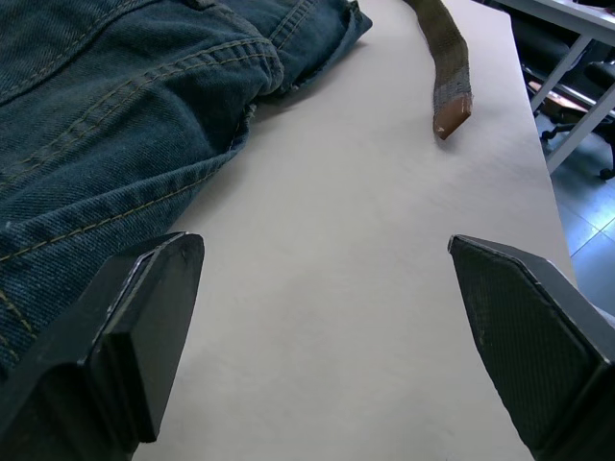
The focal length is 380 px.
Taking depth into account, point (475, 180) and point (499, 26) are 37.9 cm apart.
Relative to the camera, point (492, 293) sits at a depth of 8.1 cm.
Point (299, 193) is at a depth of 20.0 cm.
Straight-line distance, point (492, 293) to point (279, 356): 8.2 cm.
From the viewpoint of this photo, point (279, 356) is 13.7 cm away.
Point (194, 95) and point (298, 434) sit about 14.9 cm from each other.
Measured from the camera, the farther of point (475, 180) and point (499, 26) is point (499, 26).
Looking through the camera, point (298, 434) is about 12.0 cm away.
